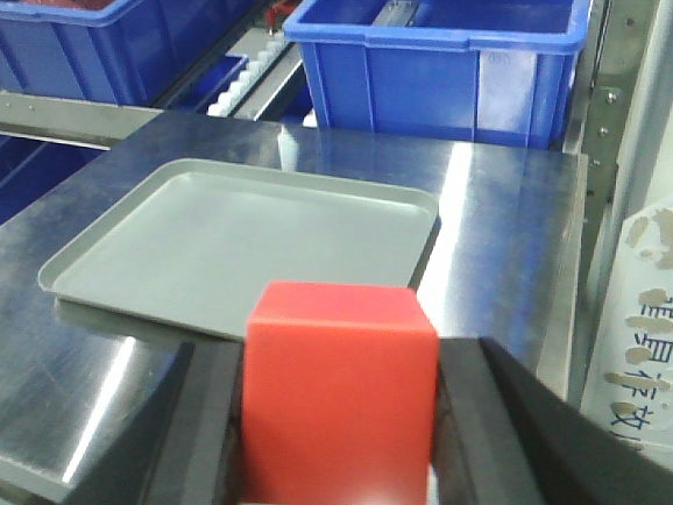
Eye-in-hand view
What is the direct line distance between the spot at pixel (220,424) and the spot at pixel (235,126)? In cm, please. Answer in JSON. Answer: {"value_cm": 74.6}
how far is the spot at pixel (257,153) from the spot at pixel (225,368) in real life
In cm, please. Answer in JSON. Answer: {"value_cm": 65.3}
Relative to the camera, is the spot at pixel (603,438) nearer than the spot at pixel (234,358)? Answer in JSON. Answer: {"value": true}
Compare the depth of the spot at pixel (307,262) and the spot at pixel (220,424). Which is farther? Answer in JSON. Answer: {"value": "spot at pixel (307,262)"}
If I'm looking through this camera, how far away is the spot at pixel (225,368)? In cm, please. Answer in JSON. Answer: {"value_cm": 10.6}
